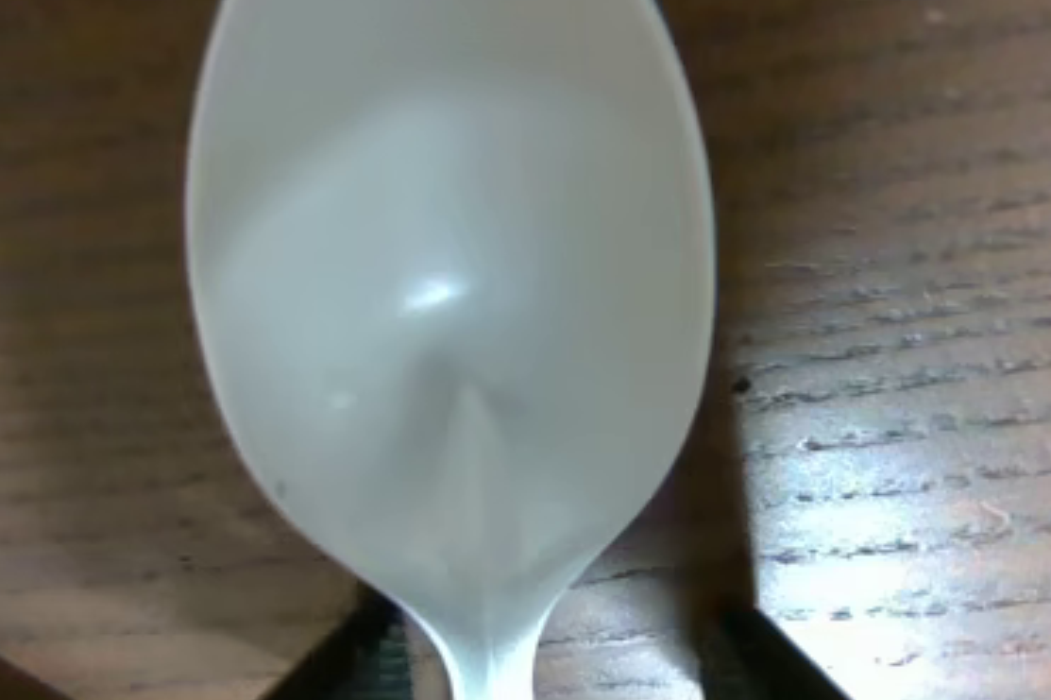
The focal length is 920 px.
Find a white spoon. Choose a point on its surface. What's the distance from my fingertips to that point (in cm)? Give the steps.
Where the fingertips would meet: at (535, 656), depth ≈ 9.5 cm
White spoon: at (454, 219), depth ≈ 7.4 cm
Forward = object depth − fingertip depth = 7.4 − 9.5 = -2.1 cm
Right of the fingertips ≈ -0.6 cm
Down from the fingertips ≈ -4.3 cm
Distance = √(forward² + right² + down²) = √((-2.1)² + (-0.6)² + (-4.3)²) = 4.8 cm
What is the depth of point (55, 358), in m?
0.08
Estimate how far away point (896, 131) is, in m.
0.07
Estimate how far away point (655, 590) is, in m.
0.09
